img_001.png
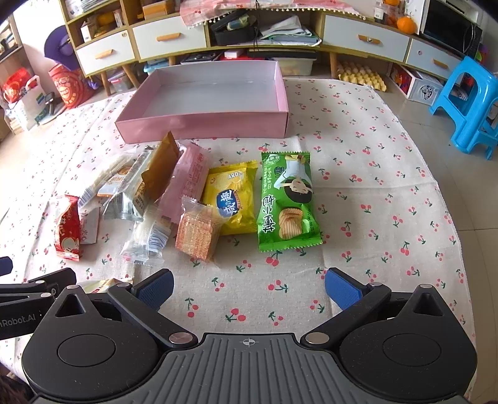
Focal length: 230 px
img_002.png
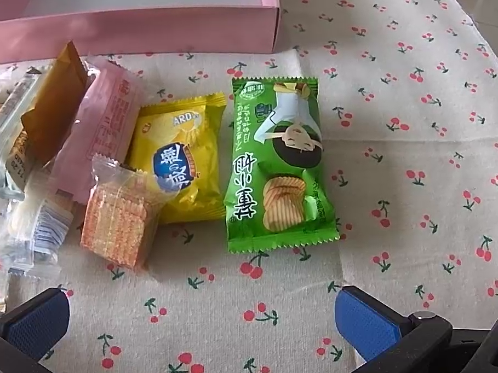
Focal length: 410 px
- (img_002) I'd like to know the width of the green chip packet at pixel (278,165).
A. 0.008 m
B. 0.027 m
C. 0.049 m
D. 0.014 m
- C
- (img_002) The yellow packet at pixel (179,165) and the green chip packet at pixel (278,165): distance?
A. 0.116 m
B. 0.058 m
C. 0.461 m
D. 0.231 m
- B
